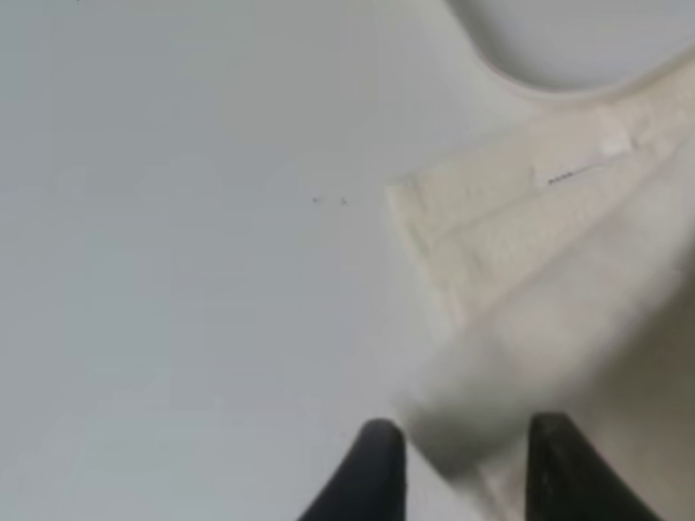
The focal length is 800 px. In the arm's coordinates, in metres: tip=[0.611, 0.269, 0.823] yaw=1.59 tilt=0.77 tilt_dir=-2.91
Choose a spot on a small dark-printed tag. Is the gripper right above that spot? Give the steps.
Small dark-printed tag: pixel (585, 164)
Where the gripper would land: (511, 485)
Offset right in the image ~ 0.024 m
Offset up in the image ~ 0.084 m
Image right, in the arm's axes = (cos(yaw), sin(yaw)) = (cos(1.59), sin(1.59)) = (-0.019, 1.000)
Image up, in the arm's axes = (-sin(yaw), cos(yaw)) = (-1.000, -0.019)
Move = offset right * image right + offset up * image up = 0.024 * (-0.019, 1.000) + 0.084 * (-1.000, -0.019) = (-0.084, 0.022) m
New position = tip + move = (0.611, 0.269) + (-0.084, 0.022) = (0.527, 0.291) m
Length of the move = sqrt((-0.084)**2 + 0.022**2) = 0.087 m
Lined up (within 0.02 m)? 0.087 >= 0.02, so no
